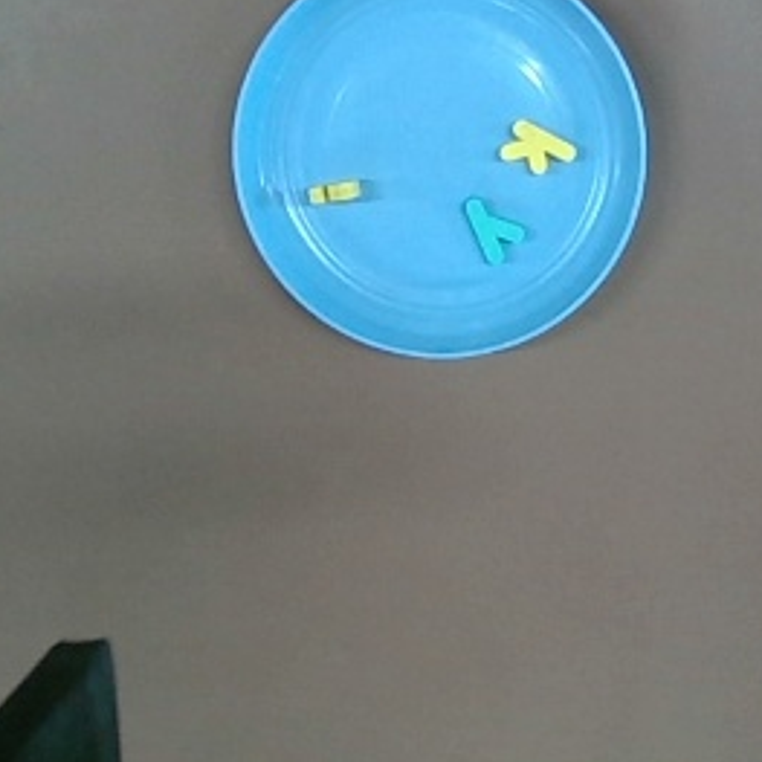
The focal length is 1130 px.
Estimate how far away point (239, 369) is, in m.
0.573
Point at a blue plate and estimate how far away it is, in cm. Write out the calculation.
Location: (395, 76)
Endpoints: (293, 5), (586, 298)
Size in the image = √((586 - 293)² + (298 - 5)²) = 414 px
Actual size ≈ 19.8 cm
Distance from the camera = focal length × actual size / size in the image = 1130 × 19.8 / 414 = 54.0 cm
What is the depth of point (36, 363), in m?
0.572
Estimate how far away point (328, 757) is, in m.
0.602
